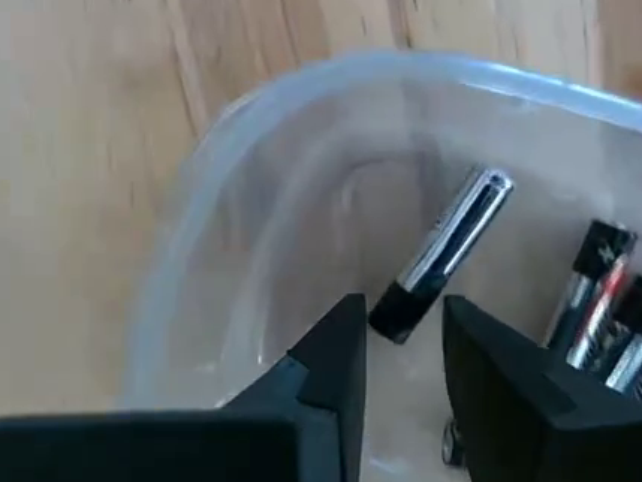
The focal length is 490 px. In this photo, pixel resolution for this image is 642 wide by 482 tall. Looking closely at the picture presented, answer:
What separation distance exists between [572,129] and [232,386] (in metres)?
0.093

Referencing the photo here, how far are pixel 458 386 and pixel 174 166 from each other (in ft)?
0.238

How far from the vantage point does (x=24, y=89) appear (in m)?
0.107

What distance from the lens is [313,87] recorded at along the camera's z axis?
0.100 meters

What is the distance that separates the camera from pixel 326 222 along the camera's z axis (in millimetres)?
104

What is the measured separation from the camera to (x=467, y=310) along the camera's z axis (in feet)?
0.308

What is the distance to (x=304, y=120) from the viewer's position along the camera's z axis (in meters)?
0.102

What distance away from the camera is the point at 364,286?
10.6 cm

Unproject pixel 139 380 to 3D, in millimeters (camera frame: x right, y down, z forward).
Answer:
(-40, 32, 114)

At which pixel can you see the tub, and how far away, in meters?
[250, 174], 0.105 meters

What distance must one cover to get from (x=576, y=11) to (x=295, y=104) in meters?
0.060

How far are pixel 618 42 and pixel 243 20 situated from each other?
7.6 cm

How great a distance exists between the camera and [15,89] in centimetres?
10.7

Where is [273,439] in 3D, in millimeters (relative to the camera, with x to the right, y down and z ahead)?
(-3, 14, 36)

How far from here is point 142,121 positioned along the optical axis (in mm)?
105
